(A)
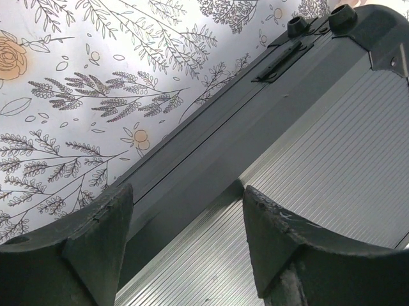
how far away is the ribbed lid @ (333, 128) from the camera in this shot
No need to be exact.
About 0.17 meters

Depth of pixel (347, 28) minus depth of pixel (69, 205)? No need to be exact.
About -0.03 meters

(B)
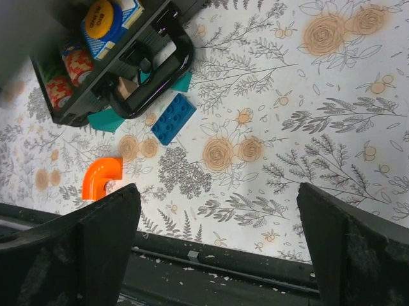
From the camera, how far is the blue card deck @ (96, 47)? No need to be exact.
About 0.36 meters

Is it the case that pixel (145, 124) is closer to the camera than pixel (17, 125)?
Yes

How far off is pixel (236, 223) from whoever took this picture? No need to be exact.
About 0.31 meters

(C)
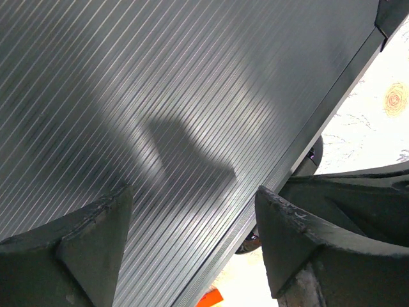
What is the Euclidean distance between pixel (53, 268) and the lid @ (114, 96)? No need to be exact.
About 0.09 meters

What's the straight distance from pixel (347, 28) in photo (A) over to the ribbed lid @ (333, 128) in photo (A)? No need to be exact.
About 0.07 meters

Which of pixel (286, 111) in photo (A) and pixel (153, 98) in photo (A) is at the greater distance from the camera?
Pixel (153, 98) in photo (A)

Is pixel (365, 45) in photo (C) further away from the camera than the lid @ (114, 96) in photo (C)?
Yes

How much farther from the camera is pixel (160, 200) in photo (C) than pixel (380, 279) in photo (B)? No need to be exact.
0.09 meters

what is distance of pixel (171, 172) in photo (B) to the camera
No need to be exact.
About 0.36 meters

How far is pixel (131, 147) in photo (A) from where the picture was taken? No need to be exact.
About 0.22 meters

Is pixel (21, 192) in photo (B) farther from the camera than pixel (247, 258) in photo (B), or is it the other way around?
Pixel (21, 192) in photo (B)

